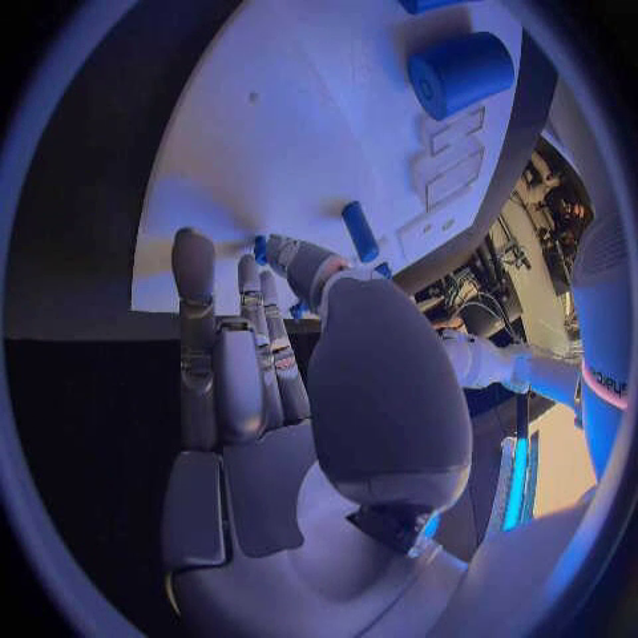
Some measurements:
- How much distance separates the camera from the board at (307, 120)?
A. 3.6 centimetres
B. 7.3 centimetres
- B. 7.3 centimetres
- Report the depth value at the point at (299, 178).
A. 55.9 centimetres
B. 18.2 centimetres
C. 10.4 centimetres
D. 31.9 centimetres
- C. 10.4 centimetres
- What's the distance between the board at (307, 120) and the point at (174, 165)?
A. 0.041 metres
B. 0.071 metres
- B. 0.071 metres
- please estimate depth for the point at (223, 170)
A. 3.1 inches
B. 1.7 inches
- A. 3.1 inches
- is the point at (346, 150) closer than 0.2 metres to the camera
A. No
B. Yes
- B. Yes
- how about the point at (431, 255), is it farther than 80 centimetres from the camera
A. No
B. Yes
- A. No
